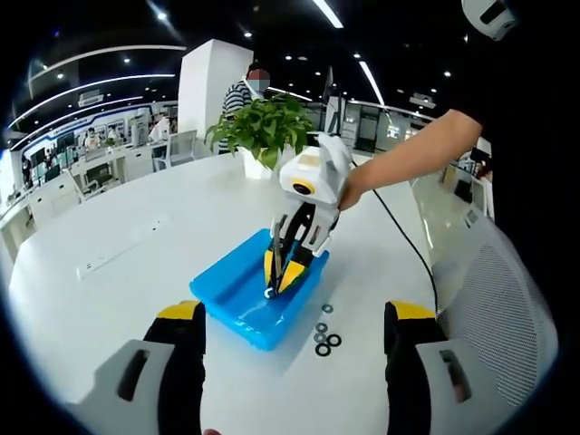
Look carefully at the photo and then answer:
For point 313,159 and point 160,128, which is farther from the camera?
point 160,128

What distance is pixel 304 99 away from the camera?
508.4 cm

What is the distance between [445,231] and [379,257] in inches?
101.72

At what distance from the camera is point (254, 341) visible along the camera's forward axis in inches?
6.62

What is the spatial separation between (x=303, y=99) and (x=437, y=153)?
603.0cm

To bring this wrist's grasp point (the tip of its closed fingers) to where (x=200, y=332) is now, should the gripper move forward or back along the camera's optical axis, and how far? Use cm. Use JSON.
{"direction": "back", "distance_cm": 4.0}

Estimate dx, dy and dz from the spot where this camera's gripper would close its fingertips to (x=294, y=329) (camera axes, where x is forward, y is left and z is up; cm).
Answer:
(9.9, 0.3, -8.3)

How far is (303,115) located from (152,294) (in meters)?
0.655

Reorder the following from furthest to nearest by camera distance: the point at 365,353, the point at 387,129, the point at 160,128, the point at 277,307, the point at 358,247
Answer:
the point at 387,129, the point at 160,128, the point at 358,247, the point at 277,307, the point at 365,353

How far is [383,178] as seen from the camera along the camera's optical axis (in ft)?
0.913

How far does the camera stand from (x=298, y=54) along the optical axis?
3086 mm

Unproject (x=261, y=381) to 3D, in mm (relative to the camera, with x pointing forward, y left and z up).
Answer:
(148, 35, -175)

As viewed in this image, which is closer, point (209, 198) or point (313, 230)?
point (313, 230)

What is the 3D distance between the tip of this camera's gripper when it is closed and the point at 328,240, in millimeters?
133

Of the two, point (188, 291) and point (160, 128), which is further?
point (160, 128)

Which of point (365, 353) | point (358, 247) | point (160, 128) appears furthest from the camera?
point (160, 128)

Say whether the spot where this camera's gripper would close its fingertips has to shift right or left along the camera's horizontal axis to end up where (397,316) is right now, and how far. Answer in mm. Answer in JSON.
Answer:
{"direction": "right", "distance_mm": 52}

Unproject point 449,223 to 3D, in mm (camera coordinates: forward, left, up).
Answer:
(2271, -2425, -78)

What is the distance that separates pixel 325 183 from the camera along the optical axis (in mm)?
202

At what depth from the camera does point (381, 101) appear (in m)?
4.713

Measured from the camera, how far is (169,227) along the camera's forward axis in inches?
15.22

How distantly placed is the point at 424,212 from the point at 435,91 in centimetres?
365.1

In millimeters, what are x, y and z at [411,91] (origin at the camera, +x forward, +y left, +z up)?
(3738, -3330, 3592)

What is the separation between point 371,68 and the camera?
319.6 cm

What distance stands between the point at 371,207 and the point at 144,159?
2.686 meters

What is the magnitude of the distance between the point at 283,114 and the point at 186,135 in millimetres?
2168

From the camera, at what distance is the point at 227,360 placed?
0.165 meters
